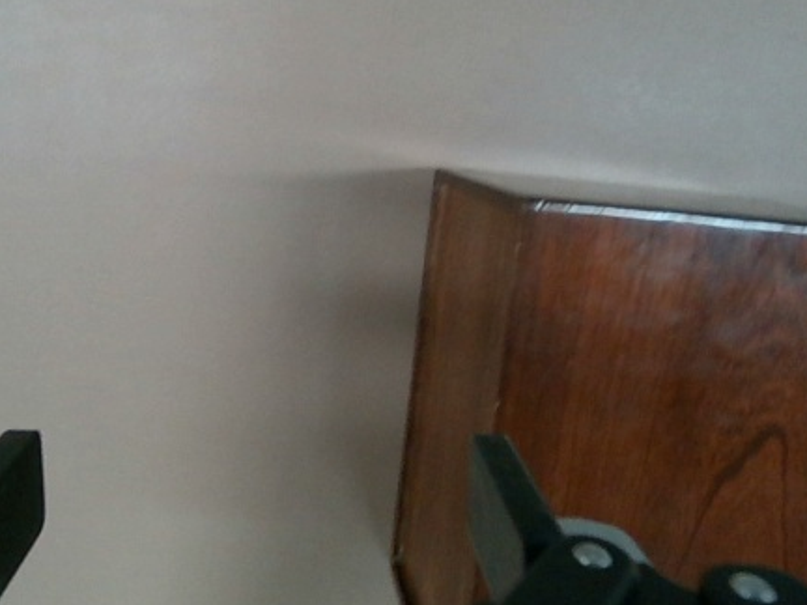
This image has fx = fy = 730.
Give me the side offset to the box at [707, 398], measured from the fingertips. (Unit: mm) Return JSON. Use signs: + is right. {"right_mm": 231}
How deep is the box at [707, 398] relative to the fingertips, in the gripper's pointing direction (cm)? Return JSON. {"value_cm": 22}
